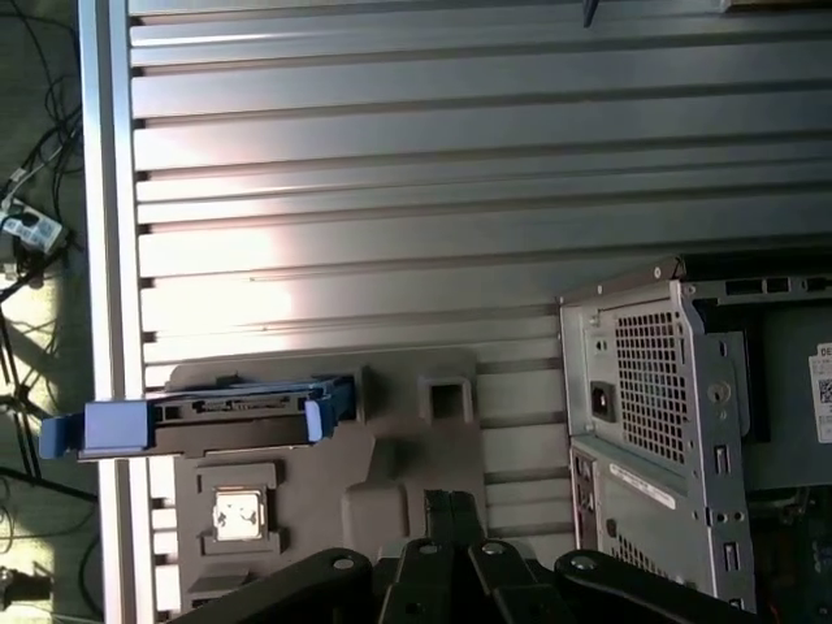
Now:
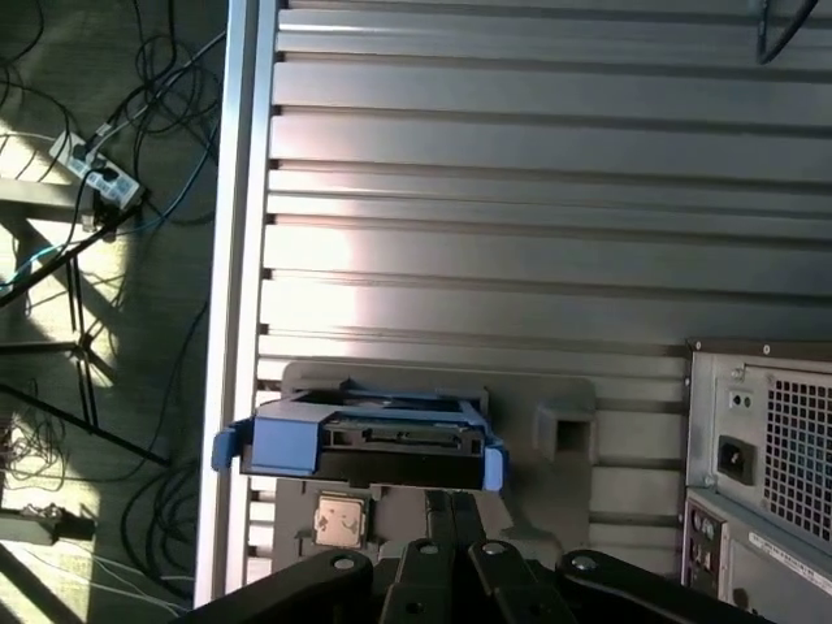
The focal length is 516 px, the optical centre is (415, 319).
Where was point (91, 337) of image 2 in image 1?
[28, 387]
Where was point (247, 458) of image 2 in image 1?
[82, 444]
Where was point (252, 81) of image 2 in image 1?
[111, 97]
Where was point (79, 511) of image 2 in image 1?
[33, 570]
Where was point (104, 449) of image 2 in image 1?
[53, 501]
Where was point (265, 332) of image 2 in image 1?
[151, 340]
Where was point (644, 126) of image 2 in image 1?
[491, 103]
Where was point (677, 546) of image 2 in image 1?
[570, 495]
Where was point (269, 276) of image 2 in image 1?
[150, 285]
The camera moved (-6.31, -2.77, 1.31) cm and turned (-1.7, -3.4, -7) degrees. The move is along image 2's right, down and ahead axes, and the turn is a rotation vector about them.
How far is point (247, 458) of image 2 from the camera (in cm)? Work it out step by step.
Same point in image 1: (82, 444)
Lens distortion: small
With the camera's turn undone = (82, 444) rotated by (1.7, 3.4, 7) degrees = (114, 386)
Parallax in x = 114 - 247 = -133 px
Pixels from centre = 114 - 415 = -301 px
Depth = (focal length · move right - pixels from centre · move ahead) / parallax = (516 · (-6.31) - (-301) · 1.31) / (-133) = (-3255.96 - (-394.31)) / (-133) = -2861.65 / (-133) = 21.5 cm
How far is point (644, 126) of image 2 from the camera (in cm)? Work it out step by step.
Same point in image 1: (491, 103)
Lens distortion: small
With the camera's turn undone = (491, 103) rotated by (1.7, 3.4, 7) degrees = (551, 95)
Parallax in x = 551 - 644 = -93 px
Pixels from centre = 551 - 415 = 136 px
Depth = (focal length · move right - pixels from centre · move ahead) / parallax = (516 · (-6.31) - 136 · 1.31) / (-93) = (-3255.96 - 178.16) / (-93) = -3434.12 / (-93) = 36.9 cm
